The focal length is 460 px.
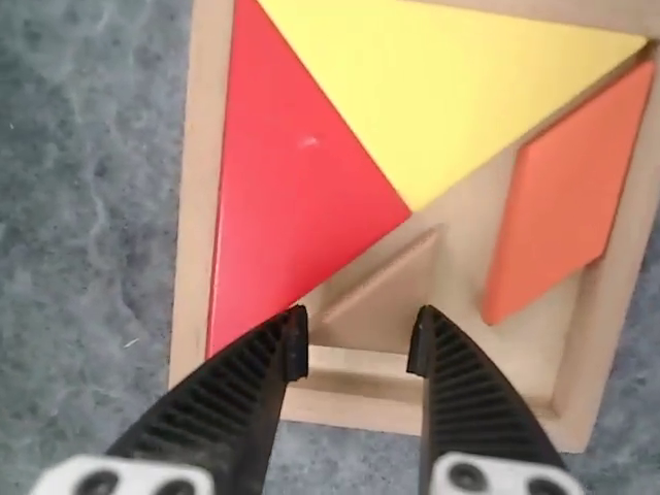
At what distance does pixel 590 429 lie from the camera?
5.24 inches

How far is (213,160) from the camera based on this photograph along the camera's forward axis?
11.7 centimetres

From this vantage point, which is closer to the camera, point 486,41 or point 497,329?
point 486,41

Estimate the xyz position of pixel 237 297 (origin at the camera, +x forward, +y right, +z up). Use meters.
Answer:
(0.123, -0.027, -0.013)

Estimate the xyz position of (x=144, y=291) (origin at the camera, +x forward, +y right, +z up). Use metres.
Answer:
(0.133, -0.055, -0.012)

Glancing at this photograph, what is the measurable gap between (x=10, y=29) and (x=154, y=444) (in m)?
0.11

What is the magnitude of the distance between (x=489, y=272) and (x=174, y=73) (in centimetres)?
9.9

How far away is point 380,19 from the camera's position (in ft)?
0.36

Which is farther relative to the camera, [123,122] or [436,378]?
[123,122]

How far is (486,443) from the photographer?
0.270ft

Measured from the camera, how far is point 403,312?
4.99 inches

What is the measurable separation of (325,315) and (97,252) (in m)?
0.07

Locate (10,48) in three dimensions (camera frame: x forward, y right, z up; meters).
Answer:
(0.120, -0.086, 0.052)

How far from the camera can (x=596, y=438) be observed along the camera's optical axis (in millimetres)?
142

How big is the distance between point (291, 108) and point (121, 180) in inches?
2.03

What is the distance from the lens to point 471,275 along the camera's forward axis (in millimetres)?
129

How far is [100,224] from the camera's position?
12.9 cm

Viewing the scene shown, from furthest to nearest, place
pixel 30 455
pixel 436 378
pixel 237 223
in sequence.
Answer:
pixel 30 455 → pixel 237 223 → pixel 436 378

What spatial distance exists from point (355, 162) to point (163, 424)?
0.07 metres

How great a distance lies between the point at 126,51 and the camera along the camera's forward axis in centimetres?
12.0

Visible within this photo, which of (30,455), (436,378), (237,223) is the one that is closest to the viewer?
(436,378)
